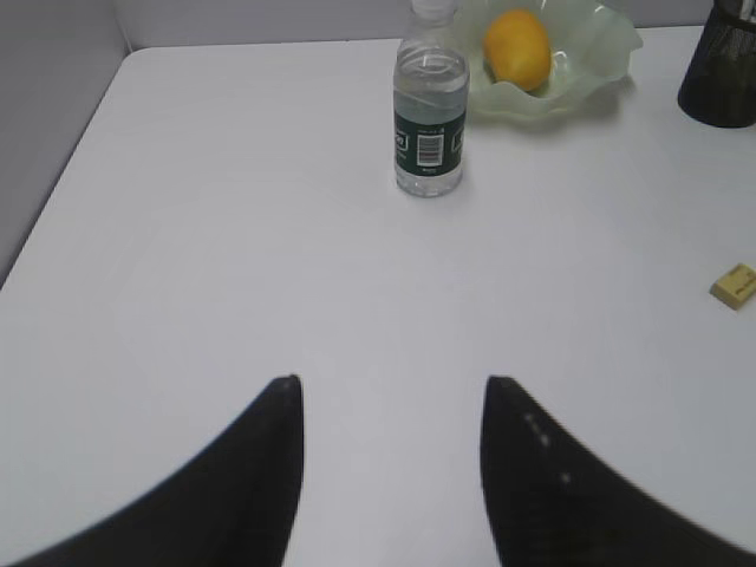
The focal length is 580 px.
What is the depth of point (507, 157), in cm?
53.7
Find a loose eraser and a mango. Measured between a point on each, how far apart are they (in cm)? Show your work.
Loose eraser: pixel (734, 285), depth ≈ 41.5 cm
Mango: pixel (517, 47), depth ≈ 57.9 cm
Gap across the image ≈ 25.5 cm
Depth gap = 57.9 - 41.5 = 16.4 cm
Straight-line distance = √(gap across the image² + depth gap²) = √(25.5² + 16.4²) = 30.3 cm
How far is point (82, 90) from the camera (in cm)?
58.8
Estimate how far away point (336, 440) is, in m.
0.359
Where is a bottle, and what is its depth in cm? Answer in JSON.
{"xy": [430, 112], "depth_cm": 44.5}
